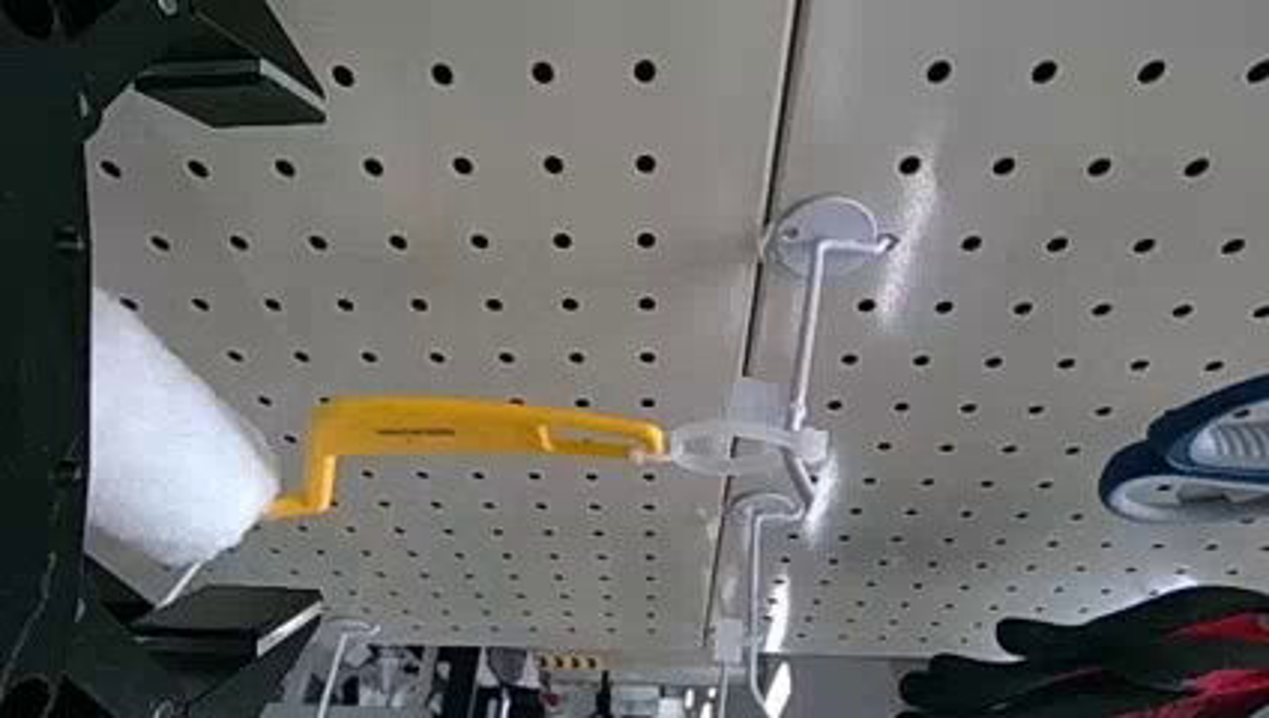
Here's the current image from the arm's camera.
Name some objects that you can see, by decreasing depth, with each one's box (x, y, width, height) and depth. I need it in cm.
- white metal hook: [317, 616, 63, 102], 47.4 cm
- black red glove: [901, 586, 368, 132], 23.9 cm
- blue handled scissors: [1098, 377, 171, 147], 15.8 cm

